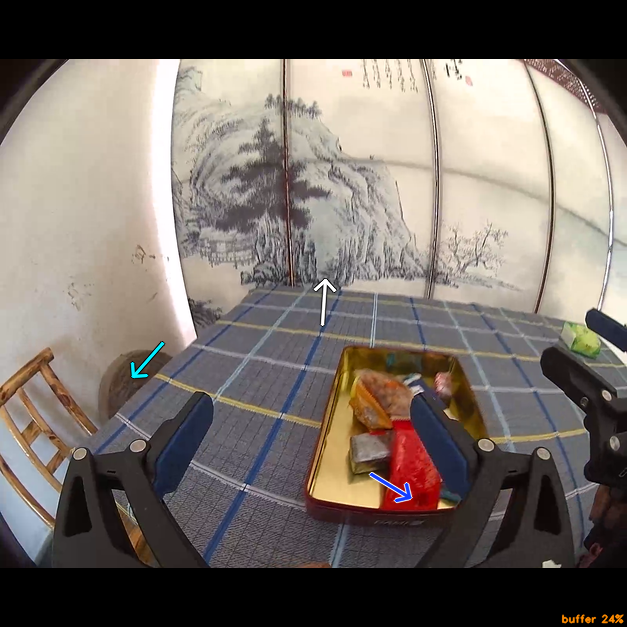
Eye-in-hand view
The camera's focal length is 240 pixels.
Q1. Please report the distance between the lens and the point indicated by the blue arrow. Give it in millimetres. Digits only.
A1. 163

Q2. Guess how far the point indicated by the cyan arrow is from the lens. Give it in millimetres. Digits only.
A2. 722

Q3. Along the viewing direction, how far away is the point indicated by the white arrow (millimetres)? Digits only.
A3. 830

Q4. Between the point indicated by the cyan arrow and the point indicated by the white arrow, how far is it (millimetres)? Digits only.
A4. 812

